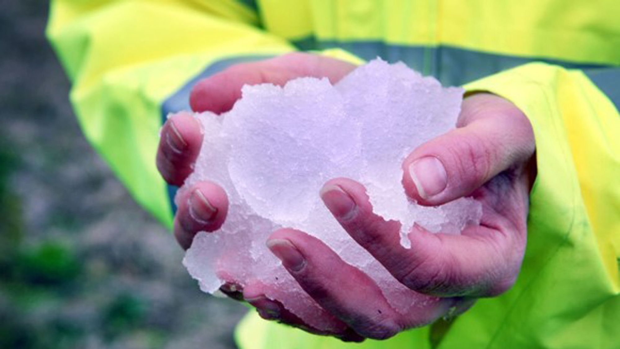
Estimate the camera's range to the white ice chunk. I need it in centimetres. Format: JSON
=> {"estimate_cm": 52.2}
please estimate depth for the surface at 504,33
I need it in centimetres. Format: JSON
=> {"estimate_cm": 60.7}
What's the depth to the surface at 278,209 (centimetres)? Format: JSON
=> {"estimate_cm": 51.9}
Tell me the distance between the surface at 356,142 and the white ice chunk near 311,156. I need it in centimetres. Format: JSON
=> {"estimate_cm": 2.2}
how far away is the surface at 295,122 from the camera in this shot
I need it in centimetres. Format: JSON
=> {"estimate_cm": 52.8}
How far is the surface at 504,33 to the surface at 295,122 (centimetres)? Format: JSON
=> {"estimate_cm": 14.6}
